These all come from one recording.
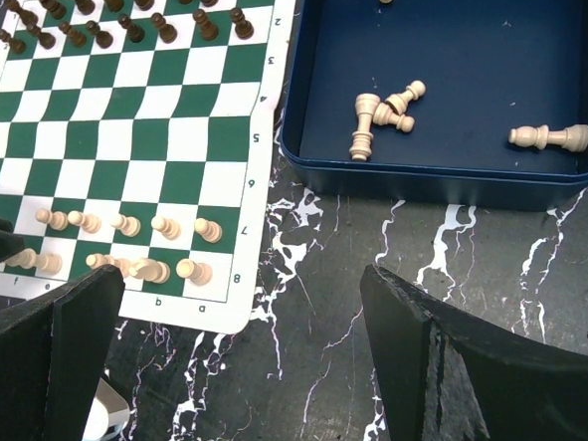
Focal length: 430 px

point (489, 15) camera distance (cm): 32.7
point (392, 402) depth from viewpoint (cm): 11.8
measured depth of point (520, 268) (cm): 28.2
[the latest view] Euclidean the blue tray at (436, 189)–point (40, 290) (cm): 33.0
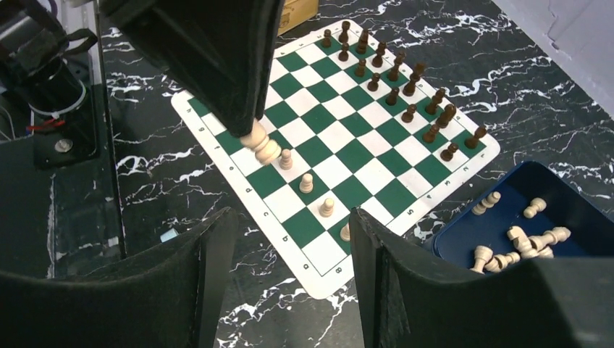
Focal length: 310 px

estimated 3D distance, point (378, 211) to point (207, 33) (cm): 28.8
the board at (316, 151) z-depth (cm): 40.7
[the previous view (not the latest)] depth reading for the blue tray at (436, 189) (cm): 27.8
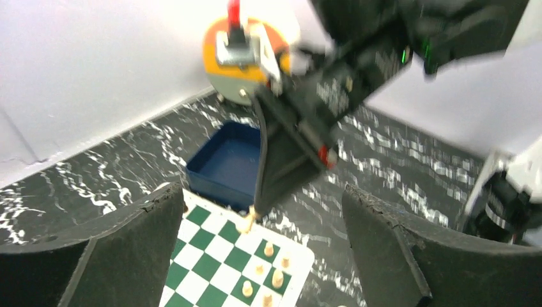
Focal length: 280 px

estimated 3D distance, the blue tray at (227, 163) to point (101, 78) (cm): 34.3
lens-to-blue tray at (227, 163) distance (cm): 62.5
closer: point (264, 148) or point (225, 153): point (264, 148)
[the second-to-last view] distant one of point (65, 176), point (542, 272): point (65, 176)
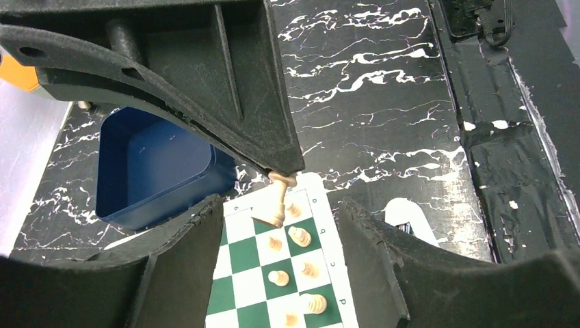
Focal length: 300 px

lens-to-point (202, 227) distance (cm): 11.0
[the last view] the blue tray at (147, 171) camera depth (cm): 46.4
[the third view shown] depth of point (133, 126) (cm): 71.1
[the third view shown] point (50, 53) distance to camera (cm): 52.8
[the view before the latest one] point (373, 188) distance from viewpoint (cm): 59.8
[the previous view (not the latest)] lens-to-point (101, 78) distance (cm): 61.9
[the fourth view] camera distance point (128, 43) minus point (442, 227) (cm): -17.9
